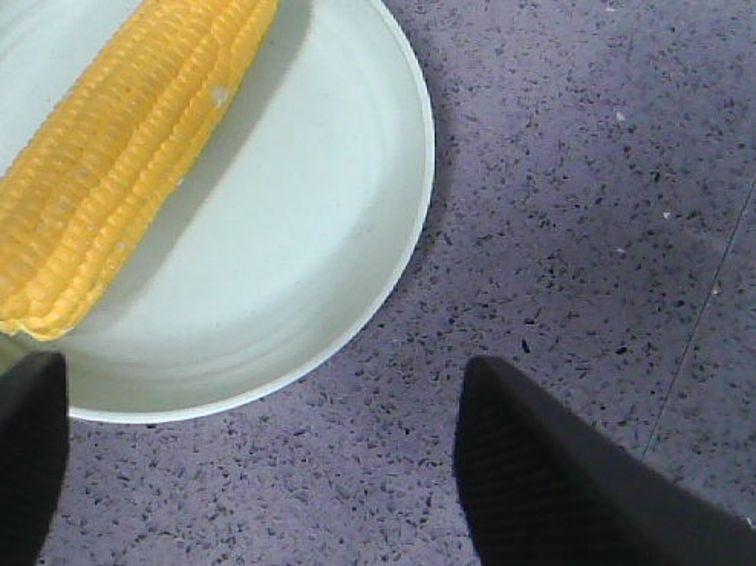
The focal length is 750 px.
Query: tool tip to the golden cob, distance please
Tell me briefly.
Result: roughly 5.0 inches
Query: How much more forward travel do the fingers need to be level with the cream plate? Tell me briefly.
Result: 5.8 inches along the approach axis.
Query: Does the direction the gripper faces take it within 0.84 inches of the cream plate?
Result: Nope
